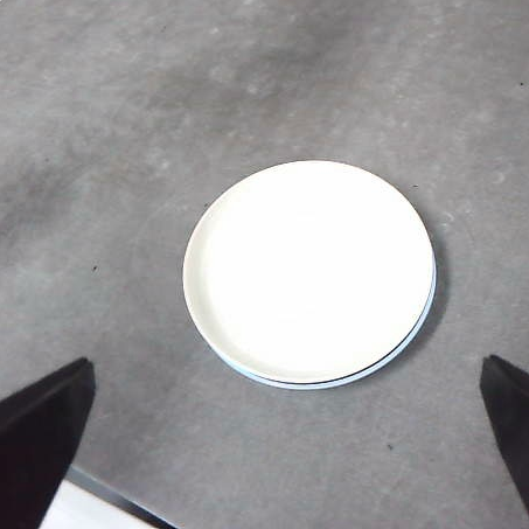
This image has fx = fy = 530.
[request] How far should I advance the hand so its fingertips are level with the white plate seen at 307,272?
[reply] roughly 31.1 cm
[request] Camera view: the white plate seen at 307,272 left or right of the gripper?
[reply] right
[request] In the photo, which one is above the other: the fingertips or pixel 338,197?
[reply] pixel 338,197
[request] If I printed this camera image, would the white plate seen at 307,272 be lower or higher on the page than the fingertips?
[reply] higher
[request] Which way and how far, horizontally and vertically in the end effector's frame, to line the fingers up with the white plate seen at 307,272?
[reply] right 1.7 cm and down 11.3 cm
